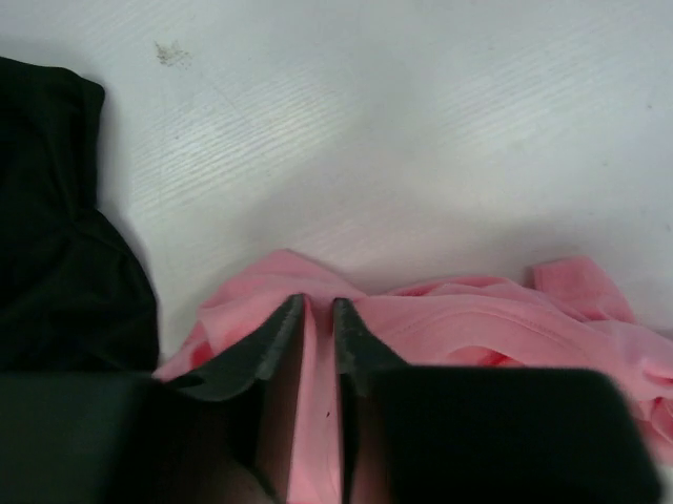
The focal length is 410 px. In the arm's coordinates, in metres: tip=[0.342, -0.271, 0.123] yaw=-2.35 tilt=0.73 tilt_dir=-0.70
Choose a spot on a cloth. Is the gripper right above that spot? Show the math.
Cloth: pixel (78, 307)
Going straight down, the gripper lands at: (336, 260)
Error right in the image ~ -0.168 m
Error up in the image ~ -0.032 m
Image right, in the arm's axes = (cos(yaw), sin(yaw)) = (cos(-2.35), sin(-2.35)) = (-0.703, -0.711)
Image up, in the arm's axes = (-sin(yaw), cos(yaw)) = (0.711, -0.703)
Move = error right * image right + error up * image up = -0.168 * (-0.703, -0.711) + (-0.032) * (0.711, -0.703) = (0.095, 0.142) m
Target = tip + move = (0.342, -0.271) + (0.095, 0.142) = (0.437, -0.129) m
Distance to move = sqrt(0.095**2 + 0.142**2) = 0.171 m
Lined up (within 0.02 m)? 0.171 >= 0.02, so no
